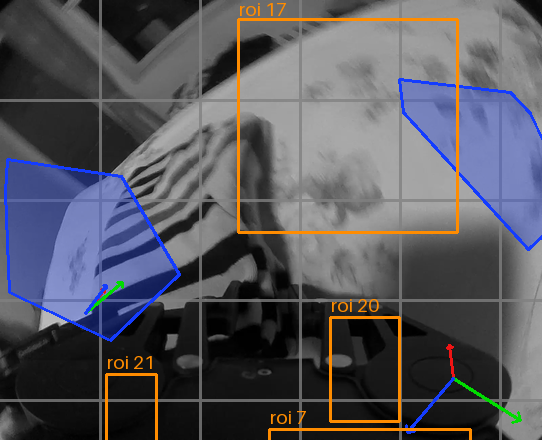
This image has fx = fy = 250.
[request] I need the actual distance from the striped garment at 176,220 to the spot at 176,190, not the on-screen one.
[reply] 4.1 centimeters
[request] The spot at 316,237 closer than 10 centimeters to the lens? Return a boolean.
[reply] false
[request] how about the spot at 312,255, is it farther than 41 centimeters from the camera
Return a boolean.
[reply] false
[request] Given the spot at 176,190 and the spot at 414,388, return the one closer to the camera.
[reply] the spot at 414,388
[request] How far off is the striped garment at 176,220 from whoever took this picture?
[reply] 20.3 centimeters
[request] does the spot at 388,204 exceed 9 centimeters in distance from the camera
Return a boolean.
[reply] true
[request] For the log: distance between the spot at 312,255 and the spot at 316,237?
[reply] 1.3 centimeters
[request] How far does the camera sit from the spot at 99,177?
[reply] 197.5 centimeters
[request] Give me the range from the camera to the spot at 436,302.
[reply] 11.0 centimeters
